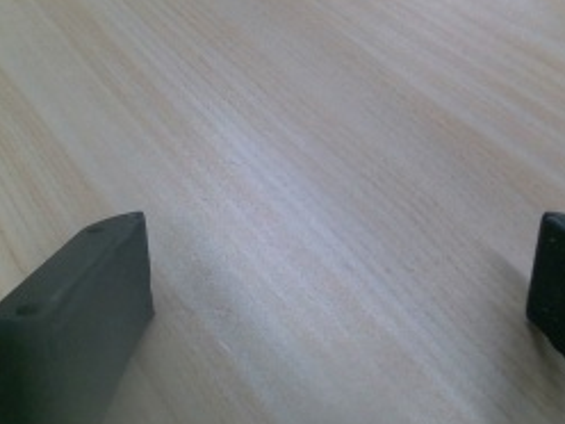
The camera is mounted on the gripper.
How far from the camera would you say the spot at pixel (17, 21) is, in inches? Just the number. 5.9
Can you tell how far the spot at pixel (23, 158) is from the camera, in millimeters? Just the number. 125
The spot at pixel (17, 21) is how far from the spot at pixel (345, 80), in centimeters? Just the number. 10.0
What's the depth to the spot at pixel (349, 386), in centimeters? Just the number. 9.6
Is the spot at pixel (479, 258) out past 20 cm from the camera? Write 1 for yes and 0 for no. 0
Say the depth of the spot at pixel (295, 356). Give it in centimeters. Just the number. 9.9
